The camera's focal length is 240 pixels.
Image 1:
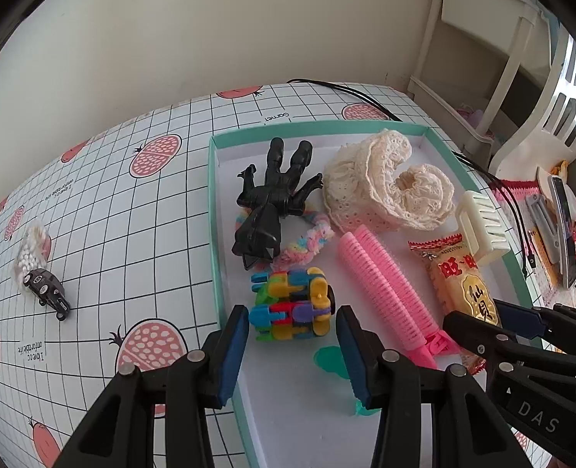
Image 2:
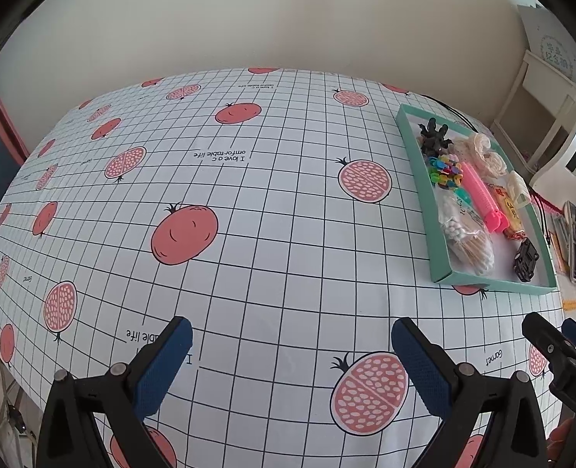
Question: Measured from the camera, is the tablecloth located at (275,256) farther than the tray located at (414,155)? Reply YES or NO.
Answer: NO

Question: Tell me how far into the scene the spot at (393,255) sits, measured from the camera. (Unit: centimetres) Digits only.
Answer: 20.4

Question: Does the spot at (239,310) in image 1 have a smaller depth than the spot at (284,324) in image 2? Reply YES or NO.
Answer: YES

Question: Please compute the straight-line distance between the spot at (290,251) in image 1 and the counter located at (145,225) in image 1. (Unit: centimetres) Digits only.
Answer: 13.0

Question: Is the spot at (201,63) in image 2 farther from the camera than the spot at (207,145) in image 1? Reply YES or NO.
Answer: YES

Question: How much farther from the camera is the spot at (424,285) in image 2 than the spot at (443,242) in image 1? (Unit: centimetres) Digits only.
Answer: 4.6

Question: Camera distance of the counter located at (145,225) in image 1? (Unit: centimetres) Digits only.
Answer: 17.6

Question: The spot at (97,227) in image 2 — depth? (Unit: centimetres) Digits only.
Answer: 21.3

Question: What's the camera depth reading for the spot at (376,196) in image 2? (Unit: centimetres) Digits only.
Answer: 24.0

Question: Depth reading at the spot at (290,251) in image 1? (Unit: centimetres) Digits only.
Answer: 13.7

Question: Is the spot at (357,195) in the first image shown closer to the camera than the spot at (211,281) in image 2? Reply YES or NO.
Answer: YES

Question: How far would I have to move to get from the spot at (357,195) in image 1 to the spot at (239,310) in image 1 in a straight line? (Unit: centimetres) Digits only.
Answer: 10.7

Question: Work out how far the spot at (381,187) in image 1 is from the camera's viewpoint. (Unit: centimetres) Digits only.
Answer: 13.2

